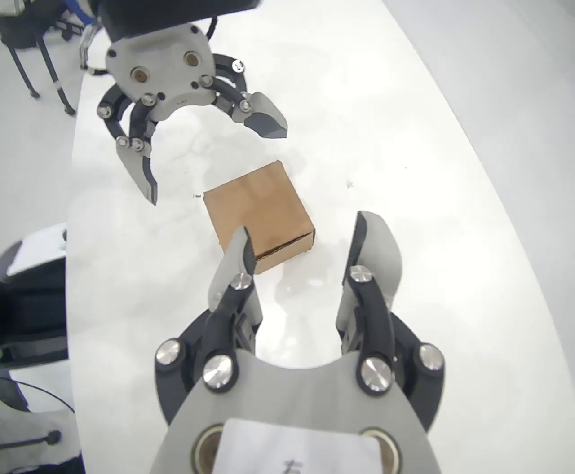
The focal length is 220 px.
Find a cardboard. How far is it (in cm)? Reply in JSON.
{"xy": [262, 201], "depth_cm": 19.9}
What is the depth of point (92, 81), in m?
0.363
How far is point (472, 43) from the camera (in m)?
1.201
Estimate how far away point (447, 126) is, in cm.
30.4
